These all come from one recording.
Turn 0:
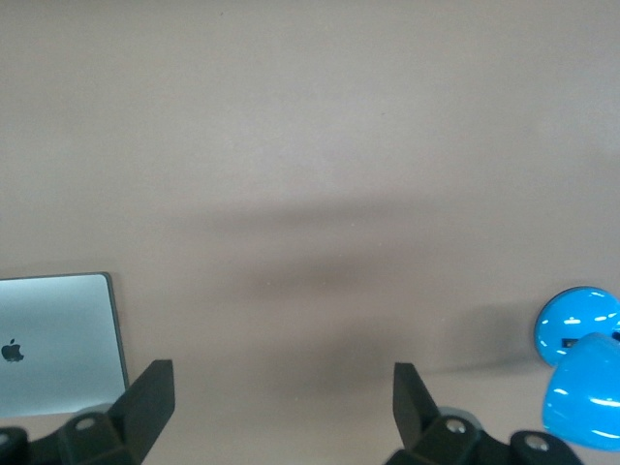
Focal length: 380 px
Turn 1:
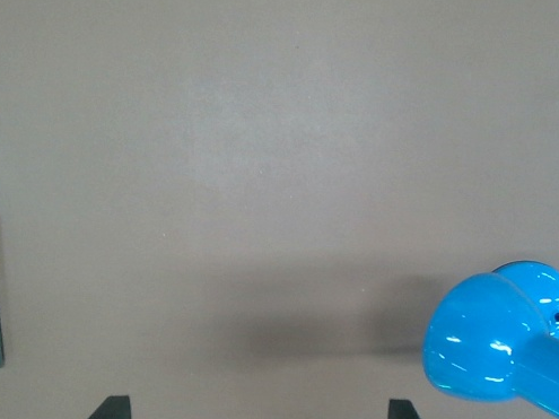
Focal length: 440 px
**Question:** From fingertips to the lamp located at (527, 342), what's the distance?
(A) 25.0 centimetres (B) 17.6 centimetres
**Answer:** A

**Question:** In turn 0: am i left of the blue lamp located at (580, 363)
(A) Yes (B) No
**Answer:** A

